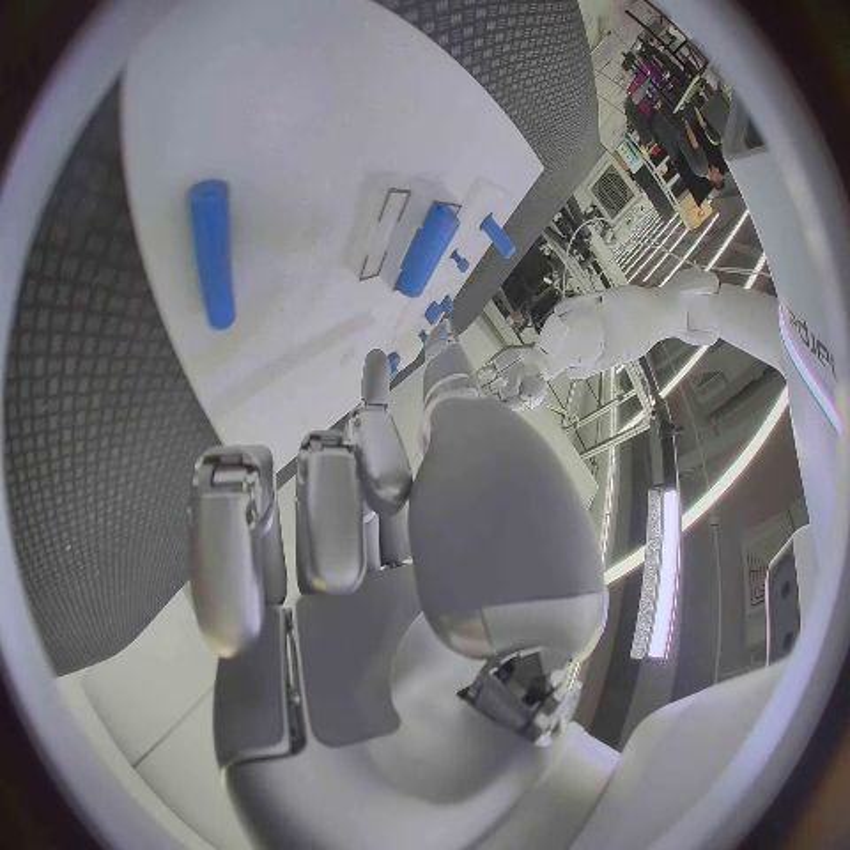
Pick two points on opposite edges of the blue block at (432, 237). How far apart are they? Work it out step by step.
Physical size ≈ 6.4 cm
Opposite edges: (402, 291), (451, 206)
Apparent size = √((451 - 402)² + (291 - 206)²) = 98 px
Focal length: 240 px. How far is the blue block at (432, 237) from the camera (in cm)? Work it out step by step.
Distance = focal length × physical size / apparent size = 240 × 6.4 / 98 = 15.7 cm
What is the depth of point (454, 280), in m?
0.316
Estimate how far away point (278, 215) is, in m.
0.082
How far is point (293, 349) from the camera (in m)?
0.164
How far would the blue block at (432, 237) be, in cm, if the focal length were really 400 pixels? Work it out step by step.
Distance = focal length × physical size / apparent size = 400 × 6.4 / 98 = 26.1 cm
